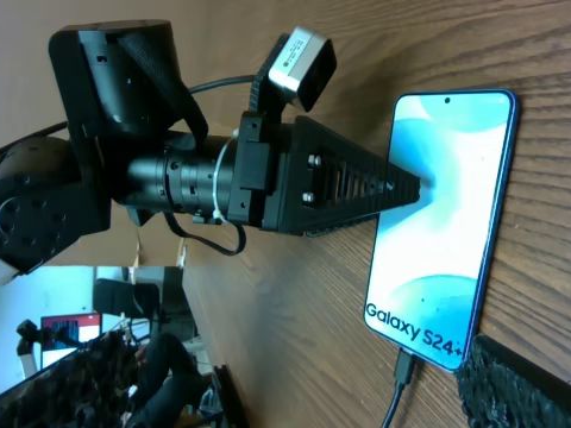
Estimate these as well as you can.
What is the true length of the phone at (453, 126), not its size in pixels in centimetres? Digits only.
16.1
Give the depth of the phone at (453, 126) relative to the camera. I need it in centimetres. Digits only.
22.6
